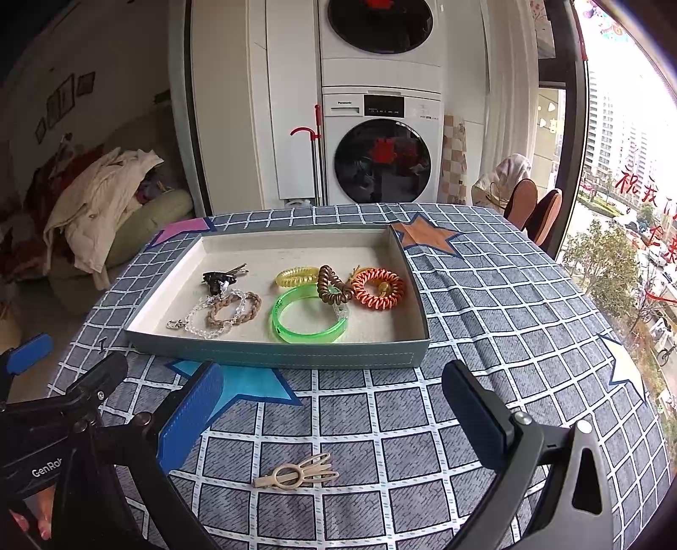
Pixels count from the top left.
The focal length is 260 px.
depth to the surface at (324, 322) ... 0.253 m.
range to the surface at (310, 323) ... 0.254 m.
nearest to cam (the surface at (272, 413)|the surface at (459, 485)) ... The surface at (459, 485).
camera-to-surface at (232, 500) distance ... 0.123 m.
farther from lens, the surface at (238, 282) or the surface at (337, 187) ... The surface at (337, 187).
